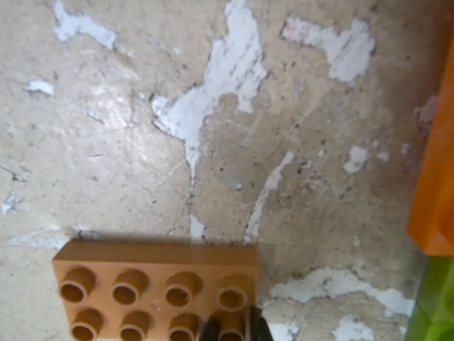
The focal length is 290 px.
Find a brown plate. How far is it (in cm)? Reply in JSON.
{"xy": [155, 293], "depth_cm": 9.1}
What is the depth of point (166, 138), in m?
0.082
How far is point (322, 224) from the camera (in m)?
0.091
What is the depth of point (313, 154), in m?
0.082
